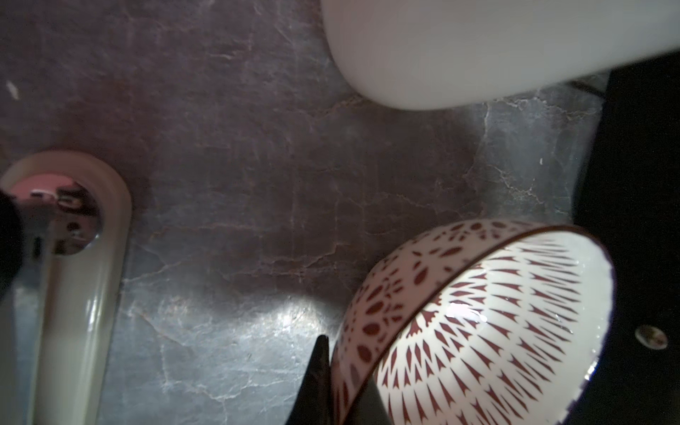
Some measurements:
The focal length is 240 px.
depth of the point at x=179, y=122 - 98 mm.
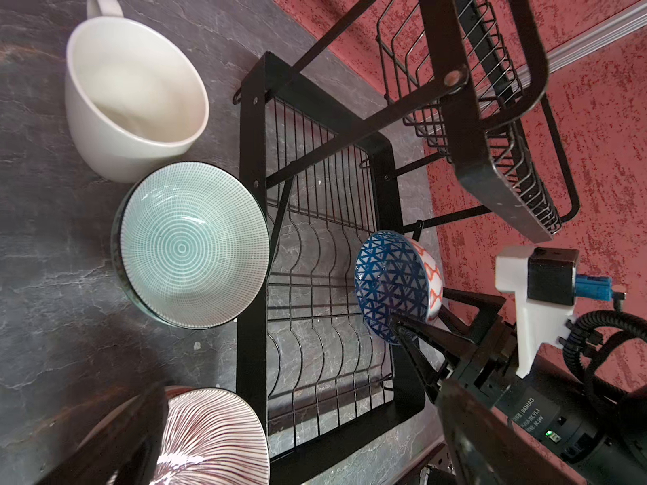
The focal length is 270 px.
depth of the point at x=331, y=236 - 433 mm.
